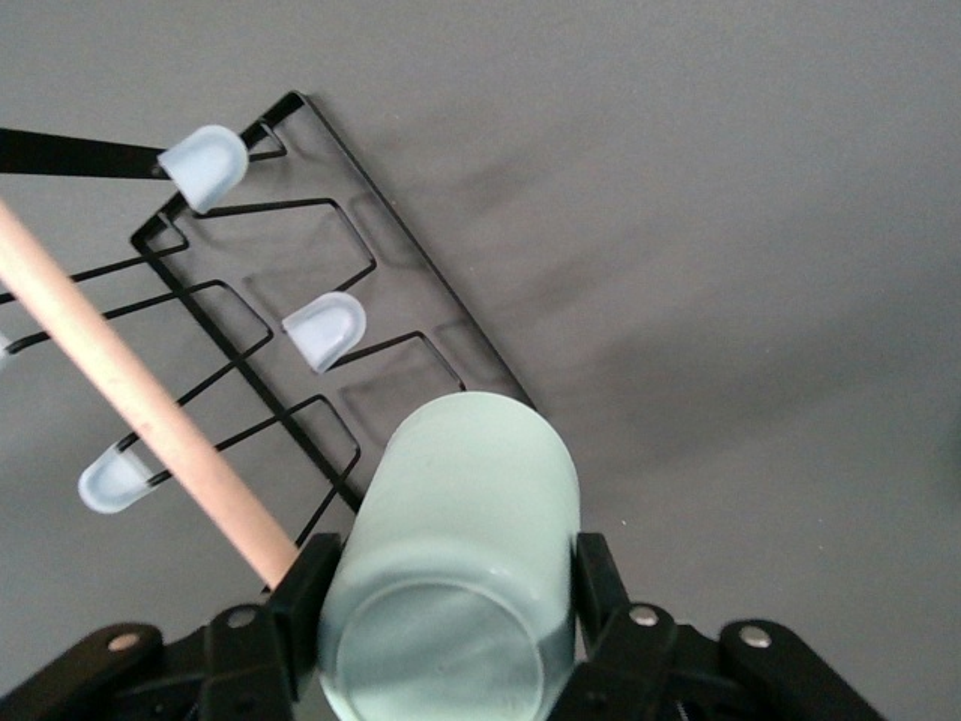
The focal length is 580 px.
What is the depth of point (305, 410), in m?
0.36
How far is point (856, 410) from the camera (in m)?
0.35
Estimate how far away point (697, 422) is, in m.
0.35
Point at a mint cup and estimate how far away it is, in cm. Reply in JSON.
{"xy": [448, 615], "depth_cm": 12.1}
